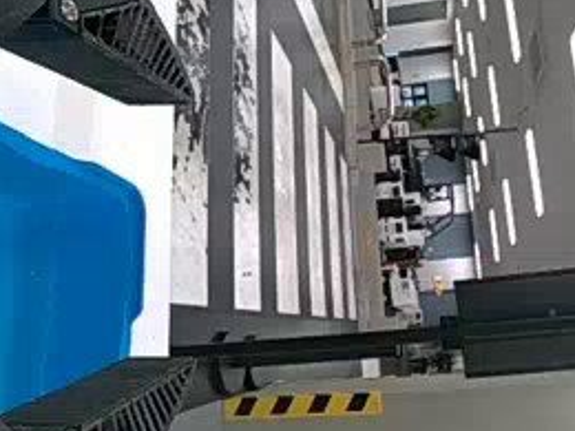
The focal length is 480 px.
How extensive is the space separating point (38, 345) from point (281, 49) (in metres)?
4.009

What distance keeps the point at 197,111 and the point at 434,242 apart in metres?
5.268

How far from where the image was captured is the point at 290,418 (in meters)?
2.351

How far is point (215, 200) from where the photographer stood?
265.5 centimetres

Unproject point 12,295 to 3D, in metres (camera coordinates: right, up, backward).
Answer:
(-0.218, -0.065, -0.423)

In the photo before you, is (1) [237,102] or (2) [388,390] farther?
(1) [237,102]

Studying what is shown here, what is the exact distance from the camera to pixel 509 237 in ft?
20.231

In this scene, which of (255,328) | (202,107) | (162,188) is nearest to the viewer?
(162,188)

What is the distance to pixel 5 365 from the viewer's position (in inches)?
16.10

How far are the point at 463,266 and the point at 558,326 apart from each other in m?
5.614

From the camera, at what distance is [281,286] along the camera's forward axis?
356.8 centimetres

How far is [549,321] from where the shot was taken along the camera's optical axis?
4.835 feet

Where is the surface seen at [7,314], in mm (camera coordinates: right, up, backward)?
(-219, -80, -418)

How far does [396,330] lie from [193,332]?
108.9 centimetres

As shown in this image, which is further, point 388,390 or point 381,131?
point 381,131

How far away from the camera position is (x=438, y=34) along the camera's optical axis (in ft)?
23.835

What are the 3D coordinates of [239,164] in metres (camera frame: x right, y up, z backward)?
(-0.274, 0.309, -3.022)

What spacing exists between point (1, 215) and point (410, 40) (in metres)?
7.821

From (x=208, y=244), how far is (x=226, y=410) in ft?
2.770

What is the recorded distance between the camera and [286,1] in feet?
14.416

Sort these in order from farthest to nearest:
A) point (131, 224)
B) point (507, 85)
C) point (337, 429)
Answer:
point (507, 85) > point (337, 429) > point (131, 224)

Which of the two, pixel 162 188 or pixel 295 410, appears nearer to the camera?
pixel 162 188

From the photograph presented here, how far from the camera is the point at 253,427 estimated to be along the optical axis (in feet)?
7.881
